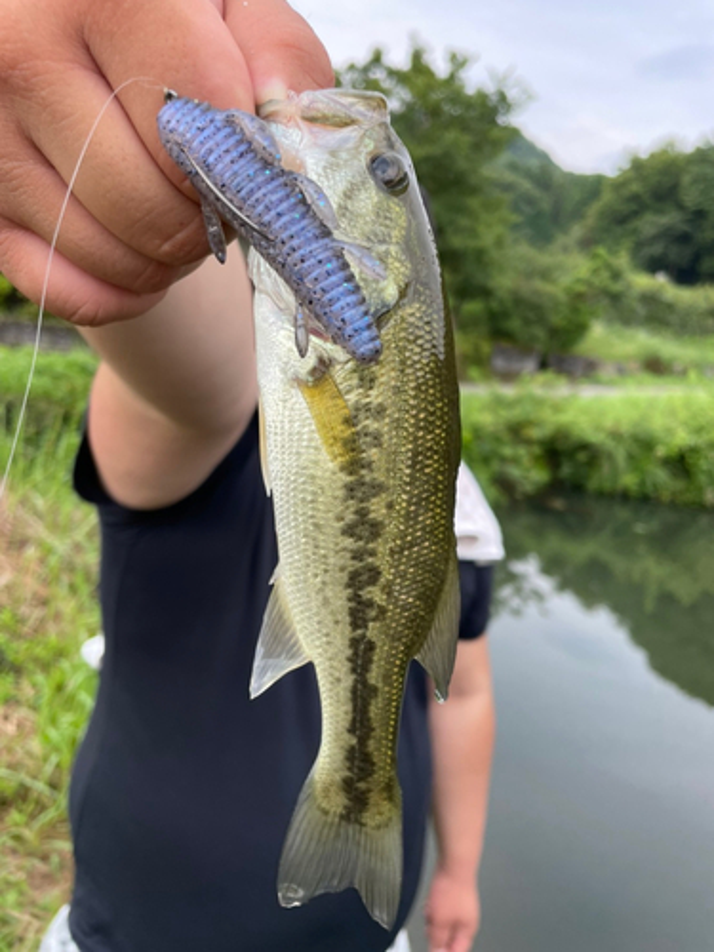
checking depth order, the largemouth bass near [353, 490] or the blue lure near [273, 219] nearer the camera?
the blue lure
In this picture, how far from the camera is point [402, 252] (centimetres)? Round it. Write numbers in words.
twenty-eight centimetres
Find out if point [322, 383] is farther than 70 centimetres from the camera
no
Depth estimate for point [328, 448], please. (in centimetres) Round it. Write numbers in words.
twenty-eight centimetres
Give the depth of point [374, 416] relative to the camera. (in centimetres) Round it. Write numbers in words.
twenty-eight centimetres
